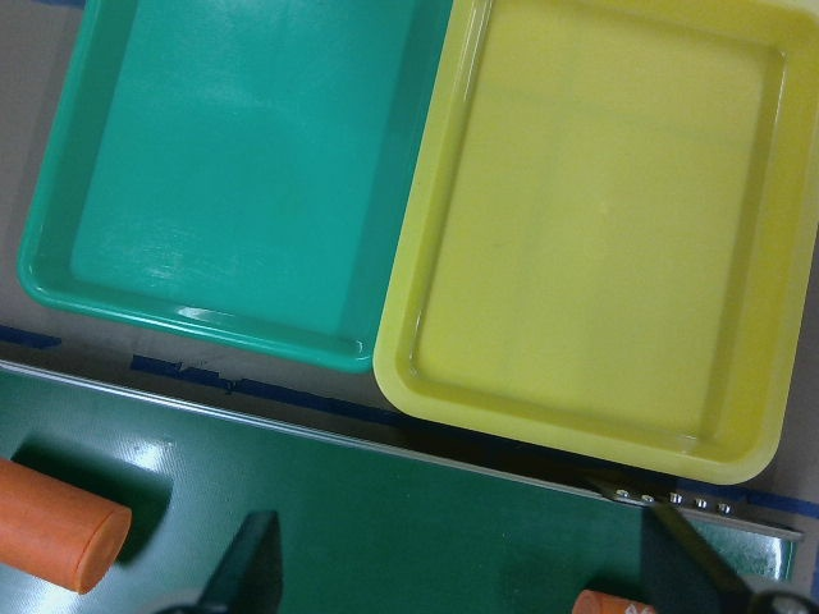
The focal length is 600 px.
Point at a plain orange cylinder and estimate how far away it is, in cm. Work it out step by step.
Location: (64, 534)
Edges: (32, 574), (68, 485)
Apparent size = sqrt((68 - 32)^2 + (574 - 485)^2) = 96 px
True size: about 4.8 cm
Depth = focal length * true size / apparent size = 600 * 4.8 / 96 = 30.0 cm
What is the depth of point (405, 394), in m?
0.369
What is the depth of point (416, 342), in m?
0.398
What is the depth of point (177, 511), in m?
0.327
